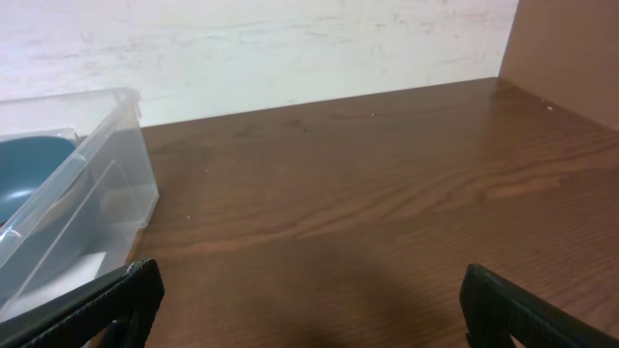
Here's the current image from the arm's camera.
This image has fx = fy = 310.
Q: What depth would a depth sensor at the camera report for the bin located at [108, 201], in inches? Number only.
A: 11.3
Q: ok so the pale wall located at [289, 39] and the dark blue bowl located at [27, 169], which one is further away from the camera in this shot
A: pale wall
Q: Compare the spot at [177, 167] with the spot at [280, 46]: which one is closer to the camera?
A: spot at [177, 167]
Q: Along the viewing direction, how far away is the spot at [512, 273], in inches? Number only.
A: 11.0
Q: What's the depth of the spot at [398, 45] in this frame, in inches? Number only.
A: 23.6
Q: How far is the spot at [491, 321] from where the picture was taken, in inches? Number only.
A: 3.2
